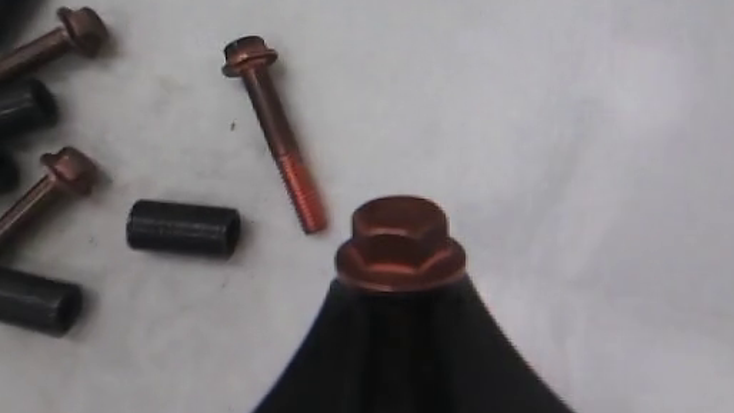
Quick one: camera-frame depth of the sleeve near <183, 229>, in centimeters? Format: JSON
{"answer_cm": 22.5}

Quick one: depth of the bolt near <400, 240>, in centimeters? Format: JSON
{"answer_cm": 9.9}

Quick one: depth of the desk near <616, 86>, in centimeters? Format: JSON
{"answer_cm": 24.6}

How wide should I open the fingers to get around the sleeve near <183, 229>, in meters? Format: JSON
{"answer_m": 0.016}

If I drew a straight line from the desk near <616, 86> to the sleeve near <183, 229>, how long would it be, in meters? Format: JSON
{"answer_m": 0.155}

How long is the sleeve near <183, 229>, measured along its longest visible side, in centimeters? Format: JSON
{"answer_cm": 3.6}

